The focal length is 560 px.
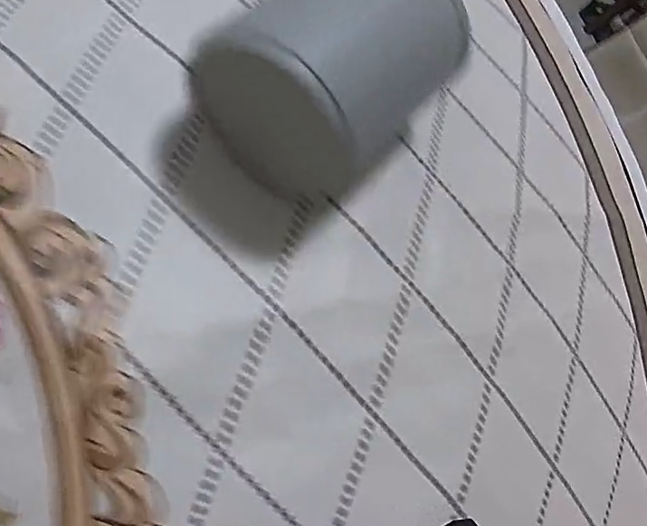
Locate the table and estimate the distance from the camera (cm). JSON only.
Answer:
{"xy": [295, 383], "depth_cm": 21.9}

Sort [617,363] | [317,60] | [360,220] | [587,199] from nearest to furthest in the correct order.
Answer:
1. [317,60]
2. [360,220]
3. [617,363]
4. [587,199]

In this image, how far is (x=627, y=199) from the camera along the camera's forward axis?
1.132 feet

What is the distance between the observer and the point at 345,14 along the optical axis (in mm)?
189

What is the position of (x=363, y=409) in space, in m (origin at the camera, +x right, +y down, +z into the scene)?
(0.017, 0.060, 0.226)

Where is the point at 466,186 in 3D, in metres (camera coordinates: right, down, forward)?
(0.075, -0.041, 0.285)

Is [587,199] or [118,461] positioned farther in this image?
[587,199]

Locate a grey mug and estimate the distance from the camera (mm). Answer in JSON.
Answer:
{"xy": [327, 84], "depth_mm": 178}

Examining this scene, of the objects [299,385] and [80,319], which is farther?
[299,385]

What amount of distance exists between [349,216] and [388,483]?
117 mm

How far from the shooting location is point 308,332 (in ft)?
0.74

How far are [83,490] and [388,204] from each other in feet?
0.60

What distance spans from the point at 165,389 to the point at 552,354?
7.80 inches

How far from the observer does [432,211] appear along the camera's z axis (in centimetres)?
27.1

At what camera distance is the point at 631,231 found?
1.104 ft

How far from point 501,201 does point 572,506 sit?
0.16 metres

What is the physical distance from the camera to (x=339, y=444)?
0.716 ft

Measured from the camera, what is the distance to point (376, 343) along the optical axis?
9.36 inches

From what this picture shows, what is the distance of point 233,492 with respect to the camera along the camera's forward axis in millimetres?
196
